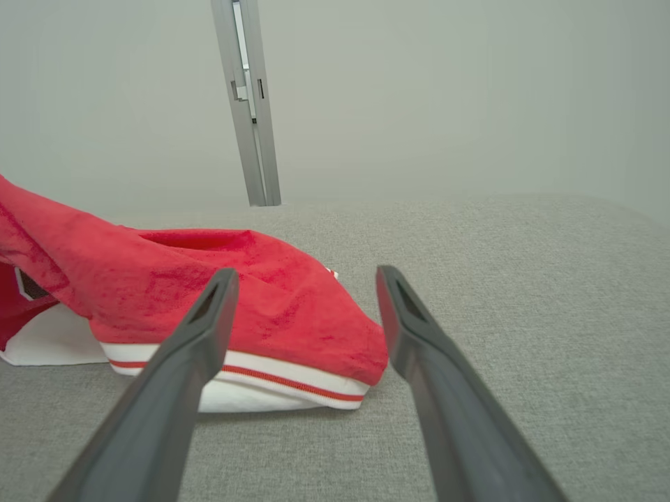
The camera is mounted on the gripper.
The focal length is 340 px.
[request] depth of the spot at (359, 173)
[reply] 29.5 in.
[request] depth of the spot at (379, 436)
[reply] 7.7 in.
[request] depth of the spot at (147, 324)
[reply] 7.7 in.
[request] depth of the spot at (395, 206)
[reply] 17.4 in.
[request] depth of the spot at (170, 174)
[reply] 29.1 in.
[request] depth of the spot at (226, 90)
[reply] 25.8 in.
